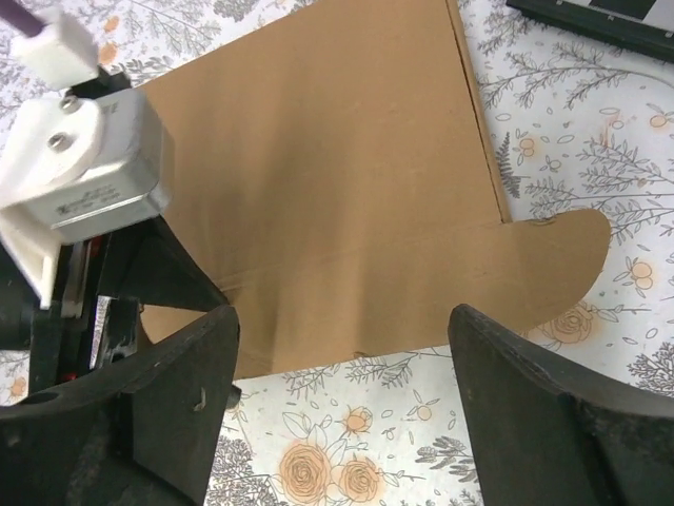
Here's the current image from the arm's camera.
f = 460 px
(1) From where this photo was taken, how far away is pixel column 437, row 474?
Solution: about 11.3 inches
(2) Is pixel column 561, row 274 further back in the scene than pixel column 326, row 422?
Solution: no
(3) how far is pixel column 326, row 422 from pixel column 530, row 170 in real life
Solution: about 8.9 inches
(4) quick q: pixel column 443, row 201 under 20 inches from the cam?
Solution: yes
